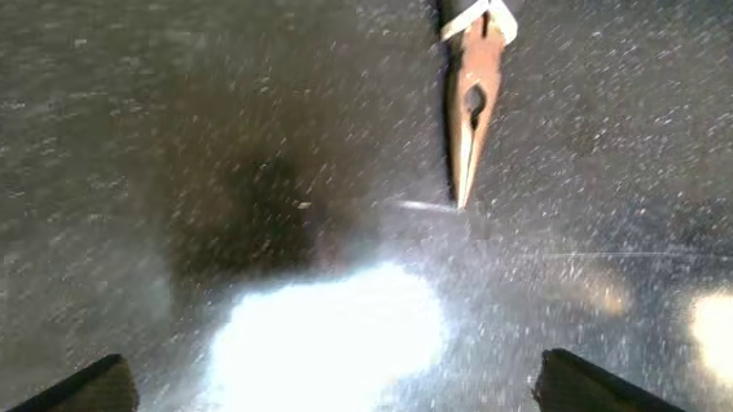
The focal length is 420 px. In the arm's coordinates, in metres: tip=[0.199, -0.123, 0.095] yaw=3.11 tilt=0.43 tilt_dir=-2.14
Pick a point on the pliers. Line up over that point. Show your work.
Pliers: pixel (478, 12)
Where the gripper would land: (294, 289)
Offset right in the image ≈ 0.071 m
Offset up in the image ≈ 0.112 m
Image right, in the arm's axes = (cos(yaw), sin(yaw)) = (cos(3.11), sin(3.11)) = (-1.000, 0.032)
Image up, in the arm's axes = (-sin(yaw), cos(yaw)) = (-0.032, -1.000)
Move = offset right × image right + offset up × image up = 0.071 × (-1.000, 0.032) + 0.112 × (-0.032, -1.000) = (-0.075, -0.110) m
Target = tip + move = (0.199, -0.123) + (-0.075, -0.110) = (0.124, -0.233) m
Distance to move = √((-0.075)² + (-0.110)²) = 0.133 m
Lined up before the move (within 0.02 m)? 0.133 ≥ 0.02, so no
